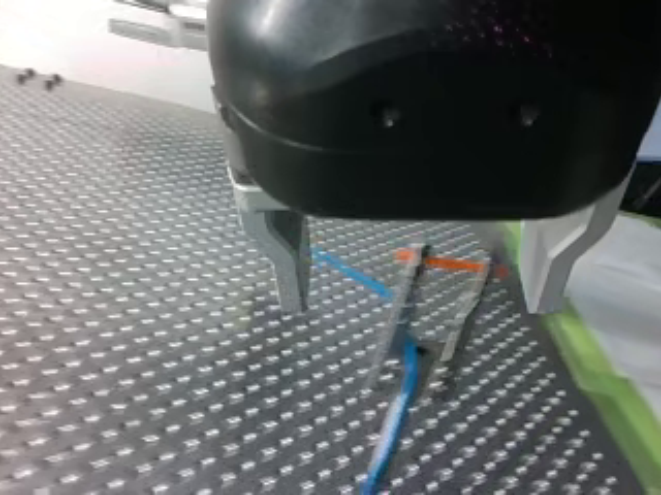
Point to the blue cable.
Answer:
(395, 411)

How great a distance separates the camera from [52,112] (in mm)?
695

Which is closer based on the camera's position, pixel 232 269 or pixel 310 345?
pixel 310 345

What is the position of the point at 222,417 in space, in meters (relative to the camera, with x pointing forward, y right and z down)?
(0.347, -0.059, 0.094)

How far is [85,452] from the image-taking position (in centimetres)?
30.9

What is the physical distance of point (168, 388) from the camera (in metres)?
0.36

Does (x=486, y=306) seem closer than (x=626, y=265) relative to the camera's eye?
Yes

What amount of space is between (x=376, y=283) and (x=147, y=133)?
0.35 metres

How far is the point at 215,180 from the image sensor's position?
2.092 ft

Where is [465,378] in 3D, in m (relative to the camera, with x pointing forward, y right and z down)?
(0.431, 0.094, 0.092)

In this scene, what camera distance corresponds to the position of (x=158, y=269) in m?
0.47

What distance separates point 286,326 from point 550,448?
19.1 centimetres

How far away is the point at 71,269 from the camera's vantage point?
0.44m

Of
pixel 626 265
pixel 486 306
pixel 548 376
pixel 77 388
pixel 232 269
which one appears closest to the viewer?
pixel 77 388

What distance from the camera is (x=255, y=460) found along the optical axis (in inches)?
12.81

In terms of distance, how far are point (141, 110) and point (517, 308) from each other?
499 millimetres

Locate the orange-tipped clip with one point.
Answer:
[443, 267]

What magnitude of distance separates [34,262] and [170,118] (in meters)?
0.37

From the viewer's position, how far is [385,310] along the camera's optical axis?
1.605ft
